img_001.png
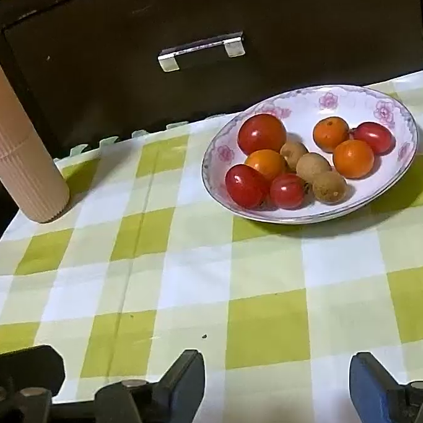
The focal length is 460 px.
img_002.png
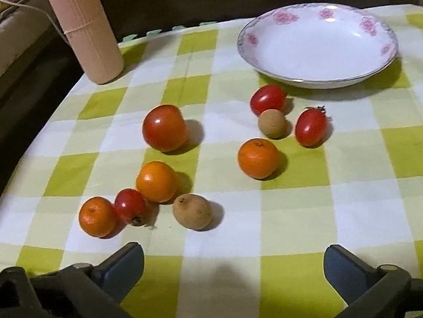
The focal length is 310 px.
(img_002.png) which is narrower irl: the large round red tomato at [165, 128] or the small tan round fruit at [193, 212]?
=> small tan round fruit
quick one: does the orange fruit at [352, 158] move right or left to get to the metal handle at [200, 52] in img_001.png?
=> left
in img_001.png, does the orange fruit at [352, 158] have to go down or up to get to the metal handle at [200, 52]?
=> up
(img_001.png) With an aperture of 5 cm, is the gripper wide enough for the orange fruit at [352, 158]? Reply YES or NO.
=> YES
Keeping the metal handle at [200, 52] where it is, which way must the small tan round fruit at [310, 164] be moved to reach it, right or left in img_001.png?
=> left
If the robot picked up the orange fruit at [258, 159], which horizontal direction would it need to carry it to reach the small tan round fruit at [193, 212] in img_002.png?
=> left
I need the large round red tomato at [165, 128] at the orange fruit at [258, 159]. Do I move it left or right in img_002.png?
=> right
